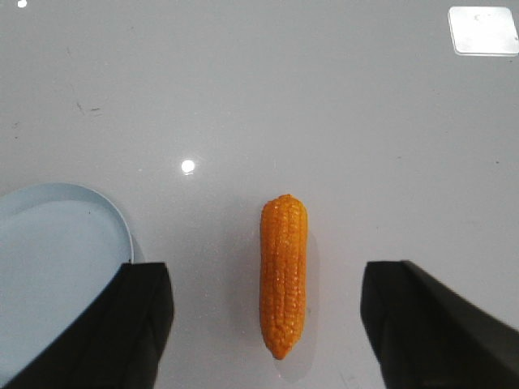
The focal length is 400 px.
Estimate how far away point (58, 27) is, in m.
0.53
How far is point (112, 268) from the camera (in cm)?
38.5
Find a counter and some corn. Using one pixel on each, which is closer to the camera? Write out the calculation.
Counter: at (324, 105), depth ≈ 45.8 cm
Corn: at (283, 273), depth ≈ 33.2 cm
Comparison: 33.2 < 45.8
Closer: corn
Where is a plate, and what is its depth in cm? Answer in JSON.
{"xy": [49, 259], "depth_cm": 39.2}
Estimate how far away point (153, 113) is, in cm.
46.5
